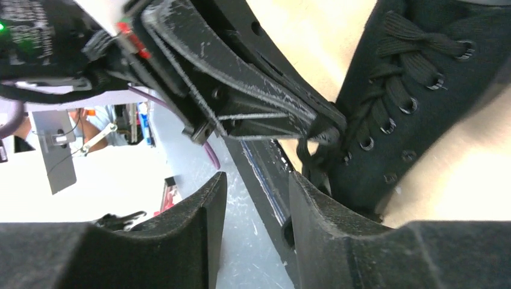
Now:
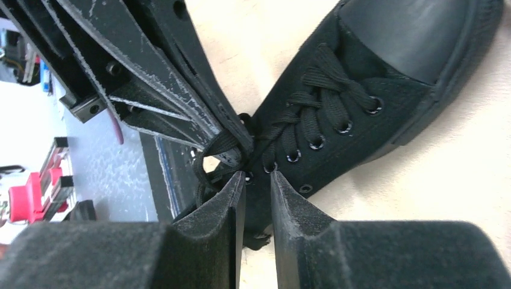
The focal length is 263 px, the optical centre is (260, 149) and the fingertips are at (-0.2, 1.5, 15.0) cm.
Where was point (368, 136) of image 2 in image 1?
[466, 83]
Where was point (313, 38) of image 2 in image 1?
[377, 11]
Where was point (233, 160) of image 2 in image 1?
[333, 138]
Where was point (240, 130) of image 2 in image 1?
[331, 111]
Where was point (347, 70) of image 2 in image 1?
[423, 26]
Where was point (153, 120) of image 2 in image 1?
[253, 127]
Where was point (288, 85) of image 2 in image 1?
[365, 64]
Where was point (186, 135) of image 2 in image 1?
[284, 130]
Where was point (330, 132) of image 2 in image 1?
[421, 92]
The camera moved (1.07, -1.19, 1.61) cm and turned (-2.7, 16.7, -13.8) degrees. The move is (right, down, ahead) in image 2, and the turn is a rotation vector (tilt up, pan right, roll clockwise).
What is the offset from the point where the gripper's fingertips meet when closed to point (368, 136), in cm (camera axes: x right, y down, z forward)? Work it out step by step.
Same point in image 1: (466, 83)
Lens distortion: small
With the camera's turn undone = (466, 83) rotated by (2.7, -16.7, 13.8) degrees = (373, 117)
Disparity in y = 117 − 136 = -19 px
Pixels from centre = 117 − 149 = -32 px
Depth = (focal length × move down − pixels from centre × move ahead) / disparity = (263 × (-1.19) − (-32) × 1.61) / (-19) = (-312.97 − (-51.52)) / (-19) = -261.45 / (-19) = 13.8 cm
Right of the camera = (x − centre x) × depth / focal length = (368 − 260) × 13.8 / 263 = 5.7 cm
Down from the camera = (y − centre y) × depth / focal length = (136 − 149) × 13.8 / 263 = -0.7 cm
From the fingertips = (right, down, depth) − fingertips = (5.7, -0.7, 13.8) − (-0.2, 1.5, 15.0) = (5.9, -2.2, -1.2) cm
Would the fingertips close on that exact spot? no
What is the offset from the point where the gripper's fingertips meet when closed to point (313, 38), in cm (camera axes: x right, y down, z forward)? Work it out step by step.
Same point in image 1: (377, 11)
Lens distortion: small, but there's too little parallax to triangulate reliably
Estimated depth ≈ 15.8 cm
Right of the camera = (x − centre x) × depth / focal length = (313 − 260) × 15.8 / 263 = 3.2 cm
Down from the camera = (y − centre y) × depth / focal length = (38 − 149) × 15.8 / 263 = -6.7 cm
From the fingertips = (right, down, depth) − fingertips = (3.2, -6.7, 15.8) − (-0.2, 1.5, 15.0) = (3.4, -8.2, 0.8) cm
Would the fingertips close on that exact spot? no
